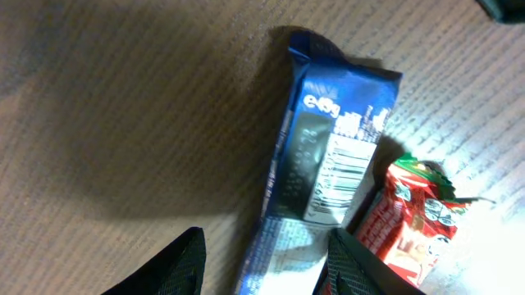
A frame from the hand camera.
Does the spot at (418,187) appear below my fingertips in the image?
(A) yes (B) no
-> B
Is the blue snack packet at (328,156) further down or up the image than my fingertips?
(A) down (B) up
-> B
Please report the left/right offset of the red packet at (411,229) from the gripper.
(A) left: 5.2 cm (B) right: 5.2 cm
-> B
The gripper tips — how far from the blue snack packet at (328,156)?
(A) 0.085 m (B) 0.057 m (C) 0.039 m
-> C
